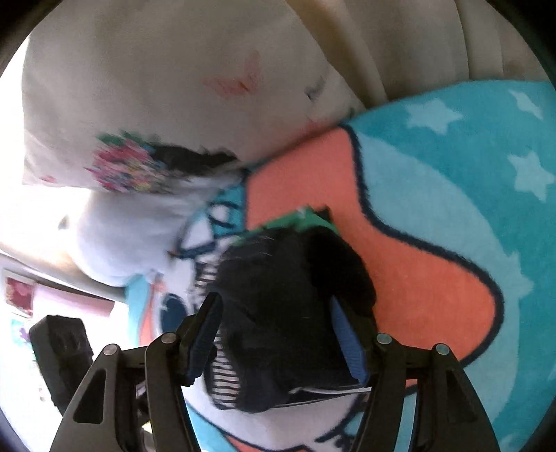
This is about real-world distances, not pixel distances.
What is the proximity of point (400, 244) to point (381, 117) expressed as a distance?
0.129m

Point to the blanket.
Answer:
(468,173)

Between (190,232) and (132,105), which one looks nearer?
(132,105)

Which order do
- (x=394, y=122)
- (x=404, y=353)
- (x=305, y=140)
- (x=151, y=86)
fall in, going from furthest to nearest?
(x=305, y=140) > (x=394, y=122) > (x=151, y=86) > (x=404, y=353)

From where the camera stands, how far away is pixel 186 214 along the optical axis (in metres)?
0.287

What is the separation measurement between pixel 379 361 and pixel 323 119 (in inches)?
8.08

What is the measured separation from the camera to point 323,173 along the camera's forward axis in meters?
0.193

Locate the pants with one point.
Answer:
[288, 296]

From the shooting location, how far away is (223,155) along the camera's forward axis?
19.1 cm

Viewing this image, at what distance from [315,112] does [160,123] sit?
0.445ft

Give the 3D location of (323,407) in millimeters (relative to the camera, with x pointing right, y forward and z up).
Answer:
(38, 127, -133)

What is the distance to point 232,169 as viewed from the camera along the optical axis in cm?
24.8

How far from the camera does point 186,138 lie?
0.490 ft

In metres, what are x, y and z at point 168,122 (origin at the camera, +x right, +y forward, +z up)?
(-0.079, 0.127, 0.085)

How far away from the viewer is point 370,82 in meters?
0.166

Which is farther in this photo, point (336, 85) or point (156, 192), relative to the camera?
point (156, 192)

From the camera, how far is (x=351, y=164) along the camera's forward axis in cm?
17.7

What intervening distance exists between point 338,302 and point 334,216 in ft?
0.297

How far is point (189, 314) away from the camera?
0.853 ft
